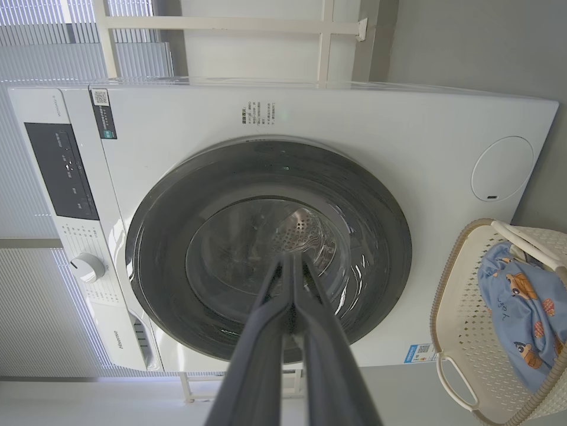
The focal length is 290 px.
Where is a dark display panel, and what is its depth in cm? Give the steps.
Position in the image: (61, 171)
Edges: (47, 123), (79, 218)
Size in the image = √((79 − 47)² + (218 − 123)²) = 100 px
Physical size ≈ 14.8 cm
Depth = focal length × physical size / size in the image = 290 × 14.8 / 100 = 42.9 cm
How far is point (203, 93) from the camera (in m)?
0.382
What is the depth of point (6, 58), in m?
1.256
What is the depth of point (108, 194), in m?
0.445
